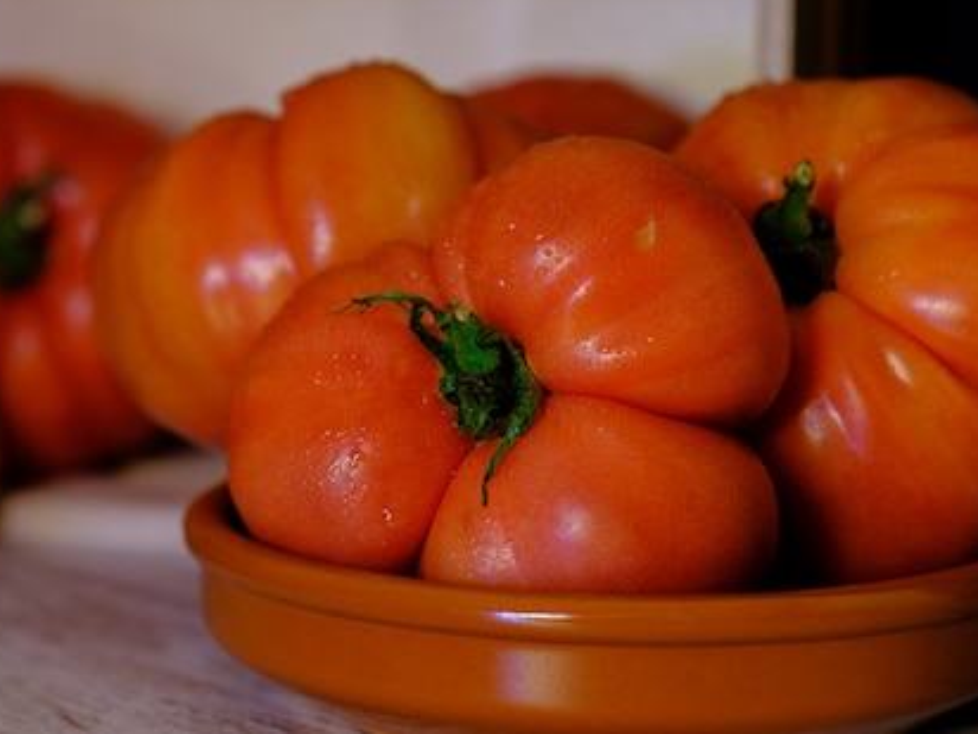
(1) Give me the range from the camera to the tomato calyx at pixel <473, 371>. A rough figure will do. Reply in plain English.
Solution: Seen from the camera, the tomato calyx at pixel <473, 371> lies at a depth of 486 mm.
(2) Is the large ribbed tomato at pixel <528, 388> more than 730 mm from where the picture was taken? Write 1 for yes and 0 for no.
Solution: 0
(3) How much distance separates the camera from the surface at <924, 48>? A rough figure will do. Reply in plain English.
Solution: The surface at <924, 48> is at a depth of 749 mm.
(4) At what distance from the camera does the surface at <499, 433> appear? A rough figure will do. Reply in plain English.
Solution: The surface at <499, 433> is at a depth of 492 mm.
(5) What is the depth value of the surface at <851, 492>? A rough figure will do. Reply in plain English.
Solution: The camera is separated from the surface at <851, 492> by 505 mm.
